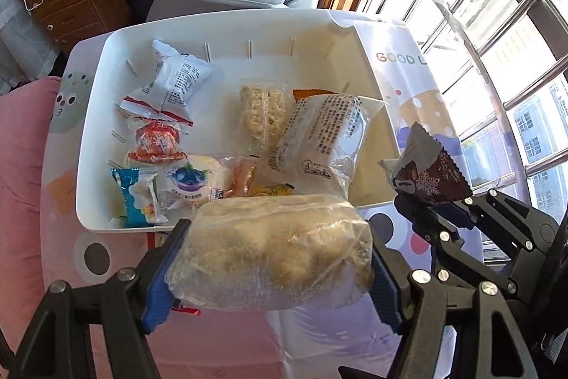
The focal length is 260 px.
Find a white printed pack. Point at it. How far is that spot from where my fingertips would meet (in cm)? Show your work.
Where the fingertips would meet: pixel (270, 225), depth ~ 13.1 cm
White printed pack: pixel (321, 134), depth ~ 22.9 cm
Forward = object depth - fingertip depth = 22.9 - 13.1 = 9.8 cm
Right of the fingertips ~ 4.6 cm
Down from the fingertips ~ -5.6 cm
Total distance = sqrt(forward**2 + right**2 + down**2) = sqrt(9.8**2 + 4.6**2 + (-5.6)**2) = 12.2 cm
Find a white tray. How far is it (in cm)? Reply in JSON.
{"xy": [93, 142], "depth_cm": 22.7}
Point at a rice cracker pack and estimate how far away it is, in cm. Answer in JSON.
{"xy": [264, 113], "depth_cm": 28.7}
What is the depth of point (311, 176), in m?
0.23
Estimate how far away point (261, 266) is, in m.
0.08
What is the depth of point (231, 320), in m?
0.25
